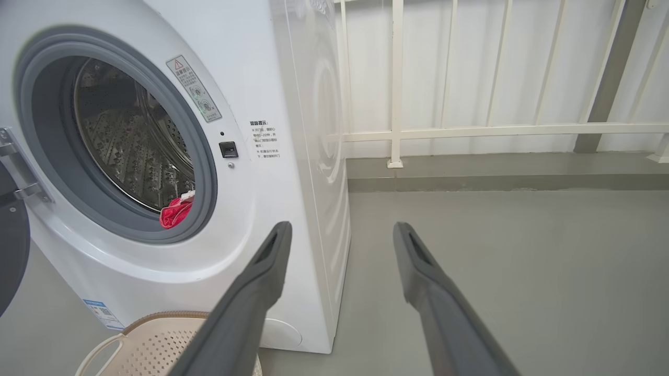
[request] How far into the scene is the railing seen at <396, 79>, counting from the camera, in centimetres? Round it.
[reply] 109 centimetres
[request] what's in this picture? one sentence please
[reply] a white front-loading washing machine stands open with something red inside, next to a basket and a pale railing, with two dark gripper fingers in front.
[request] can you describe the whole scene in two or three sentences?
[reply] a white front loader is on the left with its round door open and a bit of red and white fabric near the opening. a beige basket with holes sits on the grey floor below it, and a pale railing runs along the back on the right. two dark gripper fingers reach in from the bottom.
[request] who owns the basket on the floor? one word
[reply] unknown
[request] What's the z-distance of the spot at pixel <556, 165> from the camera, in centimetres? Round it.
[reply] 115 centimetres
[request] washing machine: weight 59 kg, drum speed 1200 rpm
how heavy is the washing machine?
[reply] it weighs 59 kg.
